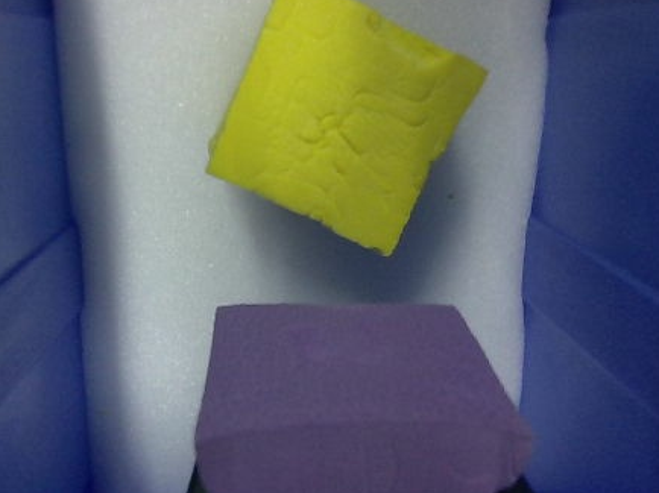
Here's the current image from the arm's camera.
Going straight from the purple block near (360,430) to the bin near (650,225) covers 11.1 centimetres.
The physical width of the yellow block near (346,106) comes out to 5.7 centimetres.
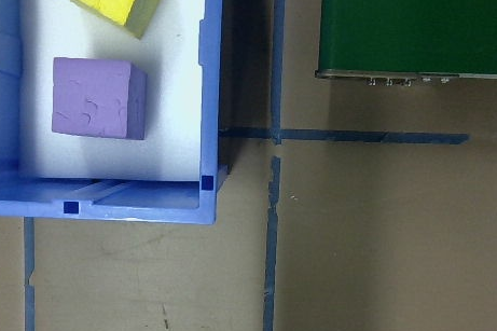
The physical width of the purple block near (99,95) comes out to 7.5 centimetres.
